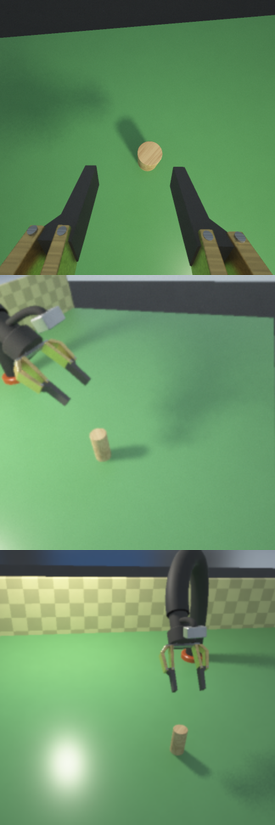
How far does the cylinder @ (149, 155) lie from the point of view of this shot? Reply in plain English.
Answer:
Roughly 221 millimetres from the viewpoint.
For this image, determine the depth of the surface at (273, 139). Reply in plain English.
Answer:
302 millimetres from the camera.
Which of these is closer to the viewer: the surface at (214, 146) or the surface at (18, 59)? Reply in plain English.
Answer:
Pretty sure it's the surface at (214, 146).
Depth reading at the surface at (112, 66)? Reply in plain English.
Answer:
Maybe 363 millimetres.
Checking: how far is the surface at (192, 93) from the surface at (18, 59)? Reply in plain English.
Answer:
I'd say 436 millimetres.
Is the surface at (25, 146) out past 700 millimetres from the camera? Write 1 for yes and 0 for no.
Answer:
0
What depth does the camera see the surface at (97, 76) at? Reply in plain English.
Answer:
That's 353 millimetres.
